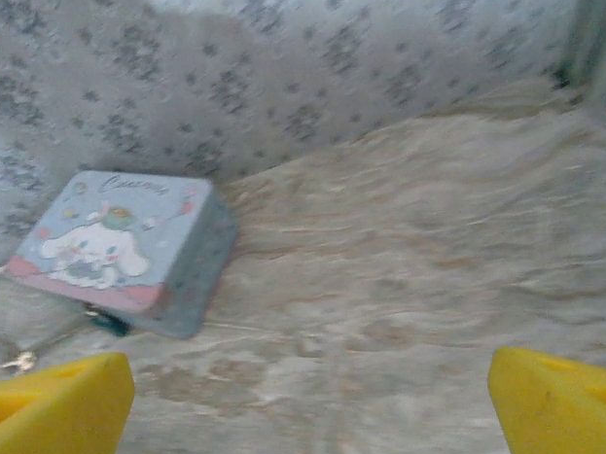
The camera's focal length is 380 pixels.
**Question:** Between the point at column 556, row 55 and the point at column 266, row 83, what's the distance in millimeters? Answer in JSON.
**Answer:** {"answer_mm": 298}

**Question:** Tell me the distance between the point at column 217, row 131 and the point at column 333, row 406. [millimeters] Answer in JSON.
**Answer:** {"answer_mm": 261}

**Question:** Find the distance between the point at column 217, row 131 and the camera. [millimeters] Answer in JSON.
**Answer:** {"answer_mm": 364}

